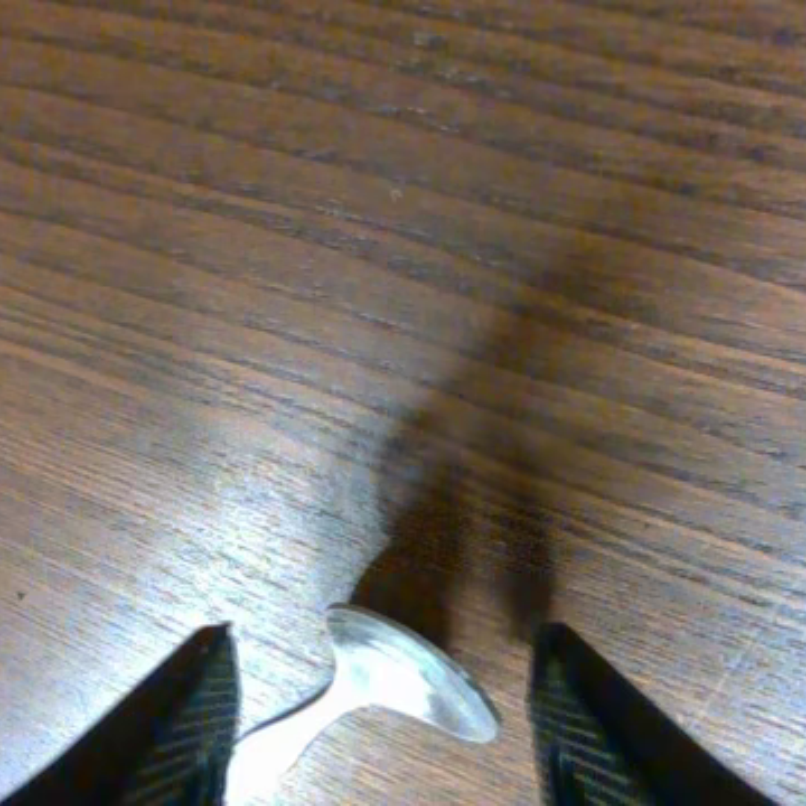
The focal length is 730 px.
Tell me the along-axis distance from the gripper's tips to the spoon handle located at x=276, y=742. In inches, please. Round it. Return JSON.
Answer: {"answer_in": 1}
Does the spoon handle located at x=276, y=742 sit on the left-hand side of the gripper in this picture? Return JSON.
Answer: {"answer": true}
